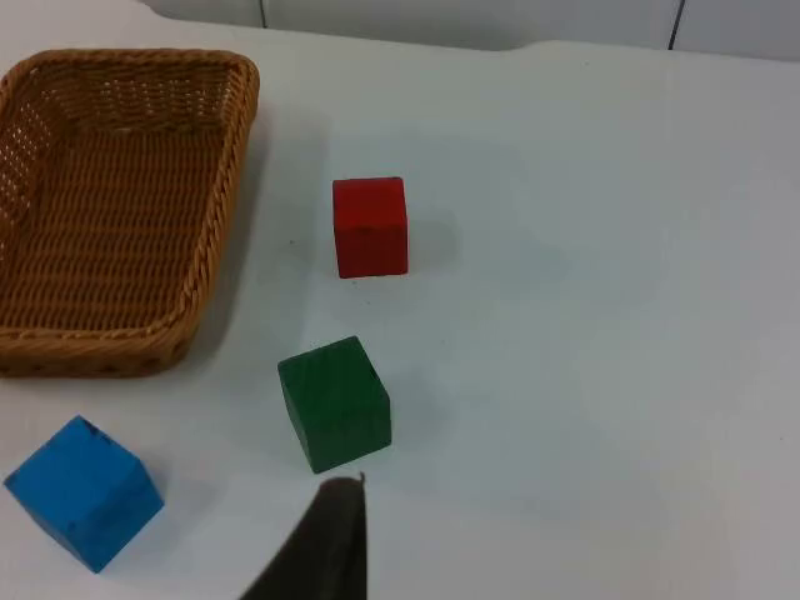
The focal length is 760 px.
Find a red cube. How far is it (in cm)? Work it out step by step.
Position in the image: (369, 226)
Endpoints: (368, 179), (373, 275)
Size in the image = sqrt((373 - 368)^2 + (275 - 179)^2) = 96 px
Physical size: about 6.6 cm
Distance from the camera = focal length * physical size / size in the image = 760 * 6.6 / 96 = 52.2 cm
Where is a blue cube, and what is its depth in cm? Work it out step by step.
Position in the image: (84, 490)
Endpoints: (42, 445), (133, 536)
Size in the image = sqrt((133 - 42)^2 + (536 - 445)^2) = 129 px
Physical size: about 6.8 cm
Distance from the camera = focal length * physical size / size in the image = 760 * 6.8 / 129 = 40.1 cm
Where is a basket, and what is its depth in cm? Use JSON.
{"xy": [211, 249], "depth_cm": 46.4}
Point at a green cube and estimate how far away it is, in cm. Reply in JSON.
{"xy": [334, 403], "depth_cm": 40.9}
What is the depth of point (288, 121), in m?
0.653
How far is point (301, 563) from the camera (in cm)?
9.0
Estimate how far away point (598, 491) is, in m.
0.427
